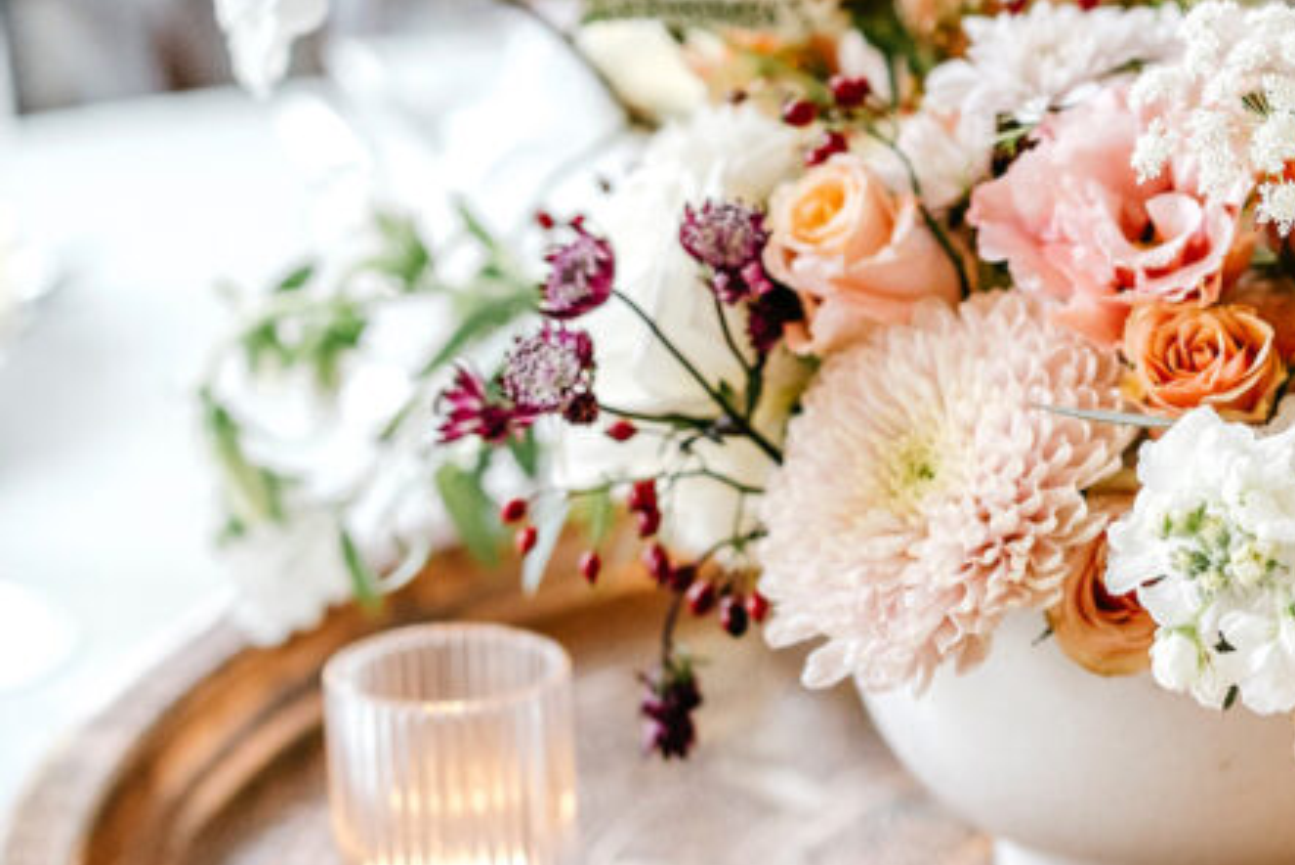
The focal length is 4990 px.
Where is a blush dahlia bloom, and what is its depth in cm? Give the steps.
Position in the image: (933, 491)
Edge pixels: (804, 678), (1059, 324)
Span in the image = sqrt((1059 - 804)^2 + (678 - 324)^2) = 436 px
Real span: about 10.1 cm
Distance = focal length * real span / span in the image = 4990 * 10.1 / 436 = 115.6 cm
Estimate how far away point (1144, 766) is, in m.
1.221
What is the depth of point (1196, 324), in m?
1.114
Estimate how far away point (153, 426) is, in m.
1.686
